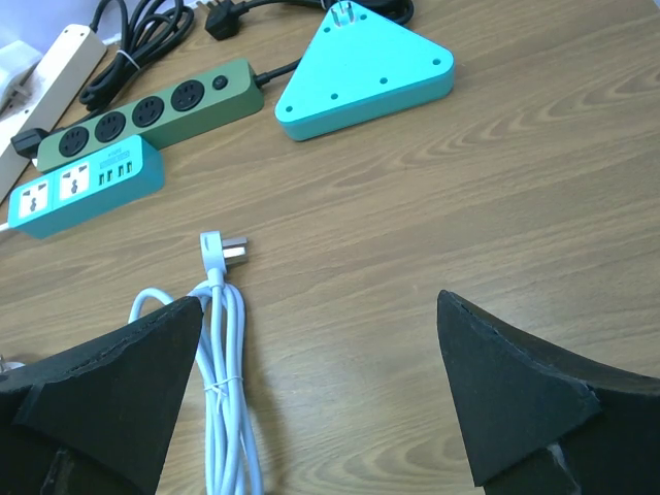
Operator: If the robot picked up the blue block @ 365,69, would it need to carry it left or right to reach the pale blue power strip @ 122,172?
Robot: left
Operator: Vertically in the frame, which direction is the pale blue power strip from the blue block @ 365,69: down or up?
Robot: down
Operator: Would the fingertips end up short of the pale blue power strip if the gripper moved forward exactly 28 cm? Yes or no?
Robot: no
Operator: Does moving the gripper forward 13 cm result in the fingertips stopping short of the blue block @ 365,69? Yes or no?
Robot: yes
